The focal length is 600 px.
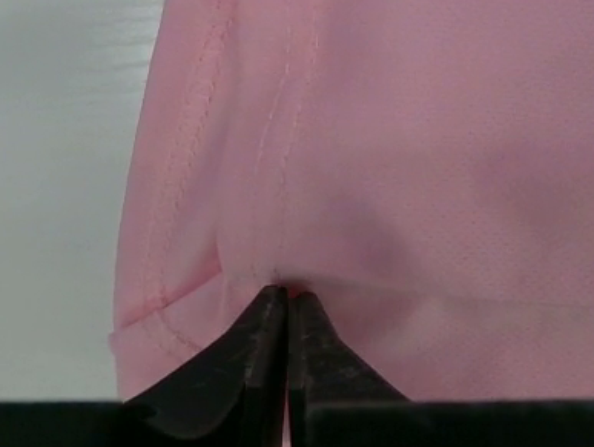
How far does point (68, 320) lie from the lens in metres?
0.178

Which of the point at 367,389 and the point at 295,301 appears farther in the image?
the point at 295,301

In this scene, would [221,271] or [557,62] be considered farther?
[221,271]

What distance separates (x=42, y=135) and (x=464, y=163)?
0.111m

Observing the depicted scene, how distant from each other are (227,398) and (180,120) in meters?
0.092

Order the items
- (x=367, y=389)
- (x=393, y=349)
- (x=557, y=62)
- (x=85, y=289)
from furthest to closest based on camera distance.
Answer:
(x=85, y=289) → (x=393, y=349) → (x=557, y=62) → (x=367, y=389)

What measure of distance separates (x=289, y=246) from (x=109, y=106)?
0.200 ft

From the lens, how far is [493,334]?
13.9 cm

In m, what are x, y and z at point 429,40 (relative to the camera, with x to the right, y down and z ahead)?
(0.029, -0.040, 0.131)

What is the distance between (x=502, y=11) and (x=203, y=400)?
10.0 cm

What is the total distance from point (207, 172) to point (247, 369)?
7.2 centimetres

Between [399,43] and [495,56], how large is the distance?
2.1cm

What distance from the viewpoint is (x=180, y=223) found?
6.31 inches

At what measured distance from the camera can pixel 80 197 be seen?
0.547 feet

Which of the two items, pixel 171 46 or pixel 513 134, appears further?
pixel 171 46

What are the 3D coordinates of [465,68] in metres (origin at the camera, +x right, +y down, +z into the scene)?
(0.037, -0.034, 0.130)

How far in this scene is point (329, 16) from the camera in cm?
13.5

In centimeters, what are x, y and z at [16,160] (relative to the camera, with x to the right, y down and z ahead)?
(-7.8, -1.7, 16.7)

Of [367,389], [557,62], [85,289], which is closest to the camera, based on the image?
[367,389]

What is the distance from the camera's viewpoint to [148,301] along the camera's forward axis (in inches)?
6.60

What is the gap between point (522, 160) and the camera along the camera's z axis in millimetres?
130

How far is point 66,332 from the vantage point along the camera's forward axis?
180mm

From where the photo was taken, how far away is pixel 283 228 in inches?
5.65
